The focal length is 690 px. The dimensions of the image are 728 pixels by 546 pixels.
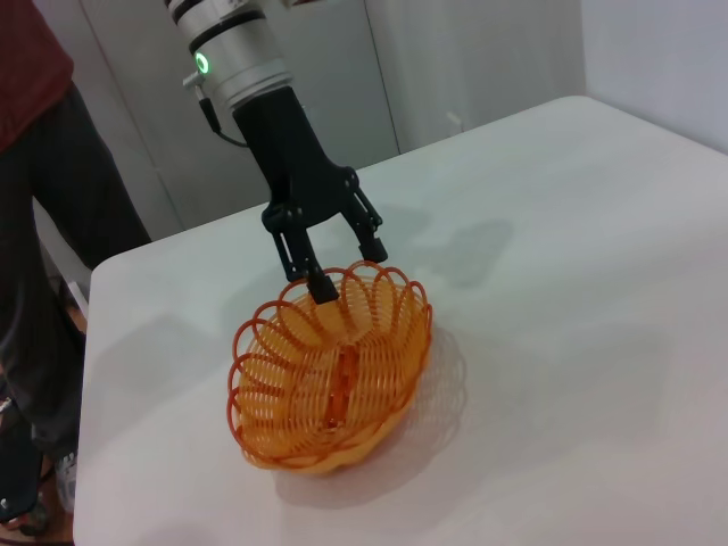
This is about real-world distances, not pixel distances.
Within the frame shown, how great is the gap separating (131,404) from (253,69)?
28.3cm

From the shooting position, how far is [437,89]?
1673 millimetres

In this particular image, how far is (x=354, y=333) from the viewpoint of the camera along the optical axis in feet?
1.679

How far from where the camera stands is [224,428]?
500 mm

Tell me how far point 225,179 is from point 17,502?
103.2cm

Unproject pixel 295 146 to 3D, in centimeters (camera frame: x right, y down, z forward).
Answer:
(-4.9, -8.3, 44.5)

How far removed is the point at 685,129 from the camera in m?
0.727

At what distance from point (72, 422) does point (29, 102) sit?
2.289 ft

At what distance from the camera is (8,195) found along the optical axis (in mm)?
1188

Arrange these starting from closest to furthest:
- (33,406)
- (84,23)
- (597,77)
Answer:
(597,77) < (33,406) < (84,23)

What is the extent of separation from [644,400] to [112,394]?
1.325 ft

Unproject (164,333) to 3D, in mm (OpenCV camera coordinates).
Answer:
(-186, 53, 621)

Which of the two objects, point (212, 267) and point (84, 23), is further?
point (84, 23)

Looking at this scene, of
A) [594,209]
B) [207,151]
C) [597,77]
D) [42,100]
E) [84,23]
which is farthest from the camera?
[207,151]

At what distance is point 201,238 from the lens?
76.8 cm

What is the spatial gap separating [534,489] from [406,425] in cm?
9.7

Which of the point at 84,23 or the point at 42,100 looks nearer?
the point at 42,100

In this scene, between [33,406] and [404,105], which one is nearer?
[33,406]

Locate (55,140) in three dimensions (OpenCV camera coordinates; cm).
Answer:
(-55.8, -23.8, 122.7)

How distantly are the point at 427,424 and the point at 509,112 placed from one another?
1021 mm

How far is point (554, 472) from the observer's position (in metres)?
0.410

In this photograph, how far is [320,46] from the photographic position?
6.286 feet

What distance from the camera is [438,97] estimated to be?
1.684 m
